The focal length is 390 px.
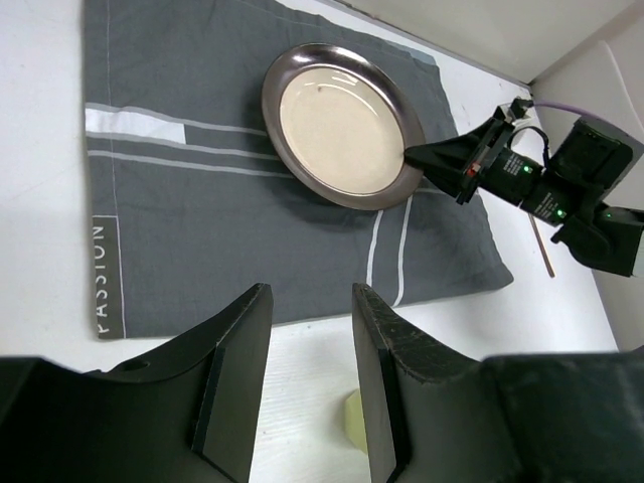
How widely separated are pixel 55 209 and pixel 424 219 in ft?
1.383

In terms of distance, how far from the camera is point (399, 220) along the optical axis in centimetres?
51.9

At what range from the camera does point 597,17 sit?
2.493 feet

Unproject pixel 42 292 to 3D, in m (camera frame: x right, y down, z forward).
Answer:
(-0.212, 0.034, 0.293)

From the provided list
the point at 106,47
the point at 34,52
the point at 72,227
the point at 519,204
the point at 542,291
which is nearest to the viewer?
the point at 72,227

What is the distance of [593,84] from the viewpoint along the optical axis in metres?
0.819

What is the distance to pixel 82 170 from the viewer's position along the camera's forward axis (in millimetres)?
333

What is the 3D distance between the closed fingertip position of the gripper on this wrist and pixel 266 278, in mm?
246

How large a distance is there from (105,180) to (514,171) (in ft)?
1.413

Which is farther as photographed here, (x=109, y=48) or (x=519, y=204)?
(x=519, y=204)

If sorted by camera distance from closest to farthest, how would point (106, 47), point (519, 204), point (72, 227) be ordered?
point (72, 227), point (106, 47), point (519, 204)

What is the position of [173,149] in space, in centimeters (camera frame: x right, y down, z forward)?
(-14.7, -9.5, 38.1)

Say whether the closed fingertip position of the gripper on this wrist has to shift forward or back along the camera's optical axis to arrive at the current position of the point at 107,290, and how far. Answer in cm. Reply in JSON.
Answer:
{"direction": "forward", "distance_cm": 16.2}

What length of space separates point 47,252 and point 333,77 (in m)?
0.374

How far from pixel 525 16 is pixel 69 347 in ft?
2.864

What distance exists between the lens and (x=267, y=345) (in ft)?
0.454

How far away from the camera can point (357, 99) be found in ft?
1.696

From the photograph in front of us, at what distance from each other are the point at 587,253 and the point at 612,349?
1.371 ft

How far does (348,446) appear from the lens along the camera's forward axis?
1.266 ft

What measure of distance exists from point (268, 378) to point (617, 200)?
78.3cm

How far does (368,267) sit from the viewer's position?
466mm

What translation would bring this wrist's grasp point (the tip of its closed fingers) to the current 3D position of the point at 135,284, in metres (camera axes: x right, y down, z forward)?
(-0.151, 0.015, 0.174)

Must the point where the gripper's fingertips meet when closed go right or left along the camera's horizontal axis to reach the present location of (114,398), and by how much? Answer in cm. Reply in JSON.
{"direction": "left", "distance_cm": 1.9}

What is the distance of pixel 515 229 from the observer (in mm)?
665

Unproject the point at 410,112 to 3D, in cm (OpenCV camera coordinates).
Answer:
(11.5, -18.2, 53.0)

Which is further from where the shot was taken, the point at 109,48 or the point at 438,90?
the point at 438,90

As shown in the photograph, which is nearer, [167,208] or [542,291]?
[167,208]
